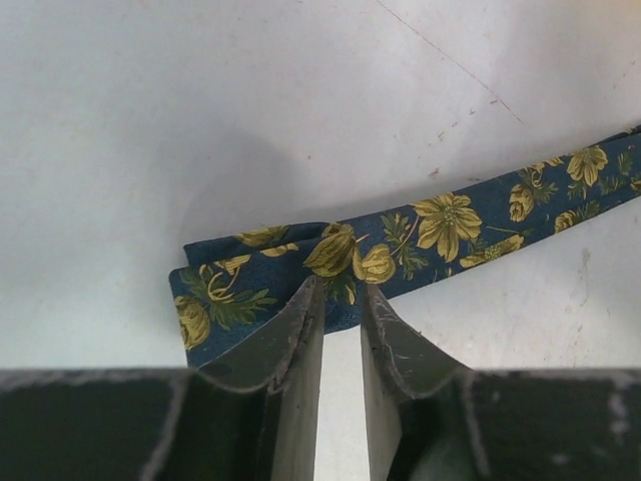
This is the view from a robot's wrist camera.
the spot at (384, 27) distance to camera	21 cm
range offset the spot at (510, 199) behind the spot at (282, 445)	18 cm
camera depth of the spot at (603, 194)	28 cm
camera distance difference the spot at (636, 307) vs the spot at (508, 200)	10 cm
